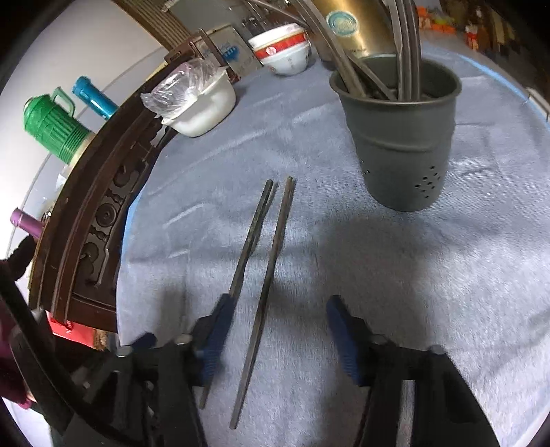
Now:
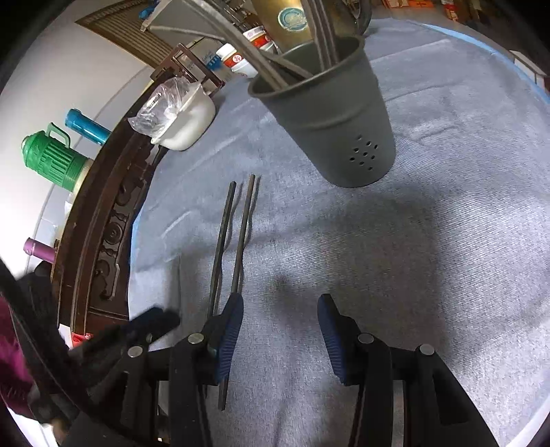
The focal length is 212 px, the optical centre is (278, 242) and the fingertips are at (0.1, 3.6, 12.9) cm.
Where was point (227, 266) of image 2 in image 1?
[253, 274]
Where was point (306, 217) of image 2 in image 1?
[351, 233]
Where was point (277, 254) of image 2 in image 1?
[318, 269]
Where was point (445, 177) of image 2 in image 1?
[484, 216]
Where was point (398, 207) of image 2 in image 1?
[445, 239]
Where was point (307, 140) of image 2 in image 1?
[372, 156]
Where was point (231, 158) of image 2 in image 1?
[257, 154]
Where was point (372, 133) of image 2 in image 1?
[441, 165]
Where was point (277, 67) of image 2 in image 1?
[356, 71]
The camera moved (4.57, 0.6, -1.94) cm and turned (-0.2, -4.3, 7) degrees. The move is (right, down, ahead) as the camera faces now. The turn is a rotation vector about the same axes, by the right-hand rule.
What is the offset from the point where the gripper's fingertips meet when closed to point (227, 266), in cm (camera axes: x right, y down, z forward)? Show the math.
Same point in image 1: (253, 274)
Lens distortion: small
Corrected for the turn = (253, 274) rotated by (0.2, 4.3, -7) degrees = (273, 275)
Shift in x = 273 − 227 = 46 px
Pixels from centre = 273 − 278 = -5 px
Depth = (focal length × move right − pixels from centre × move ahead) / shift = (212 × 4.57 − (-5) × (-1.94)) / 46 = (968.84 − 9.7) / 46 = 959.14 / 46 = 20.9 cm
Right of the camera = (x − centre x) × depth / focal length = (227 − 278) × 20.9 / 212 = -5.0 cm
Down from the camera = (y − centre y) × depth / focal length = (266 − 242) × 20.9 / 212 = 2.4 cm
From the fingertips = (right, down, depth) − fingertips = (-5.0, 2.4, 20.9) − (0.1, 3.6, 12.9) = (-5.1, -1.2, 8.0) cm
Between the fingers? no
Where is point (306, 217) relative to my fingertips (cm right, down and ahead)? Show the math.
Same point in image 1: (351, 233)
Lens distortion: small
Corrected for the turn = (351, 233) rotated by (0.2, 4.3, -7) degrees = (368, 222)
Shift in x = 368 − 306 = 62 px
Pixels from centre = 368 − 278 = 90 px
Depth = (focal length × move right − pixels from centre × move ahead) / shift = (212 × 4.57 − 90 × (-1.94)) / 62 = (968.84 − (-174.6)) / 62 = 1143.44 / 62 = 18.4 cm
Right of the camera = (x − centre x) × depth / focal length = (306 − 278) × 18.4 / 212 = 2.4 cm
Down from the camera = (y − centre y) × depth / focal length = (217 − 242) × 18.4 / 212 = -2.2 cm
From the fingertips = (right, down, depth) − fingertips = (2.4, -2.2, 18.4) − (0.1, 3.6, 12.9) = (2.3, -5.8, 5.5) cm
Between the fingers? no
